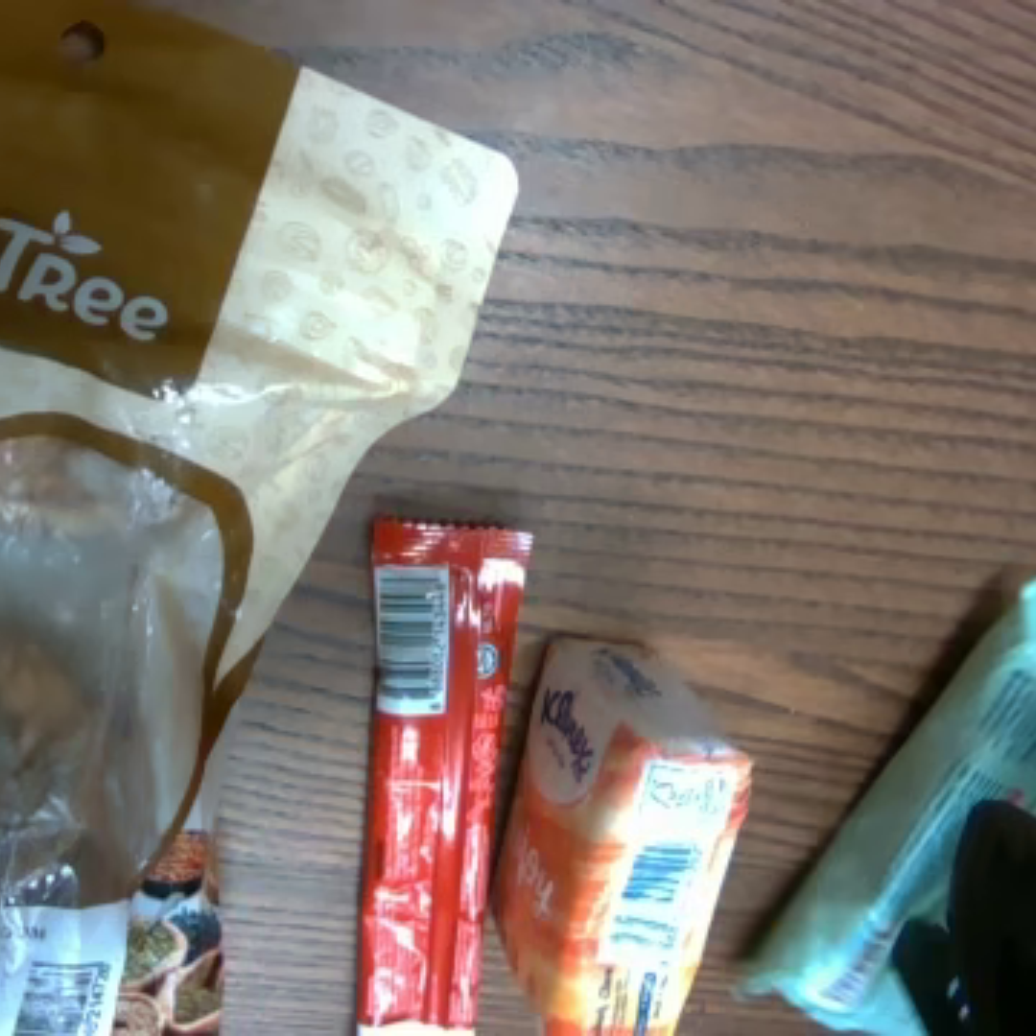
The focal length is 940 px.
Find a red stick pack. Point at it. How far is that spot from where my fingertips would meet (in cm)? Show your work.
Where the fingertips would meet: pixel (441, 850), depth ≈ 9.5 cm
Red stick pack: pixel (444, 571), depth ≈ 19.6 cm
Ahead = object depth - fingertip depth = 19.6 - 9.5 = 10.1 cm
Right of the fingertips ≈ 0.0 cm
Down from the fingertips ≈ -2.3 cm
Straight-line distance = √(ahead² + right² + down²) = √(10.1² + 0.0² + (-2.3)²) = 10.4 cm
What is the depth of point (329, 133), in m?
0.16
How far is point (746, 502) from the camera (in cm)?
21.8
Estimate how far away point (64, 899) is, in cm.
17.1
